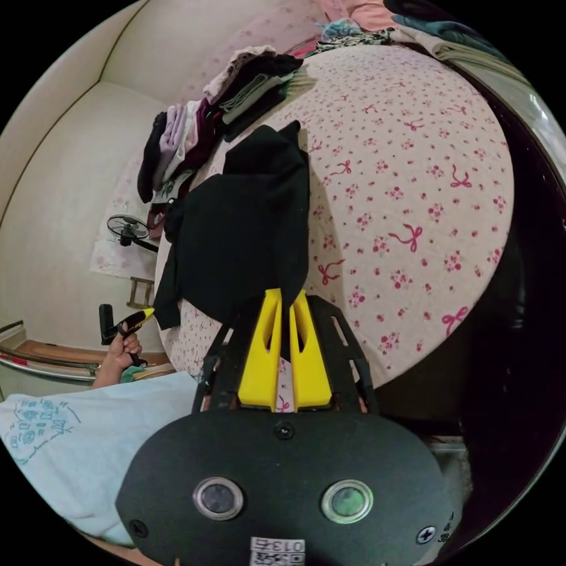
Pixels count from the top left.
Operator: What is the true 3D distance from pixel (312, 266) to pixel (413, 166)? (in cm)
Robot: 16.3 cm.
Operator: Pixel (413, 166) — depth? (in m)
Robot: 0.140 m.
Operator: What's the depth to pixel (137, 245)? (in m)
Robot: 1.544 m.
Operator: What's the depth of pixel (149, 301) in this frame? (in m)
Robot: 1.630 m.
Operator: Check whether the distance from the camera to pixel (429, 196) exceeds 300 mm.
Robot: No.
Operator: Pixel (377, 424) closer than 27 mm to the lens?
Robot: No.
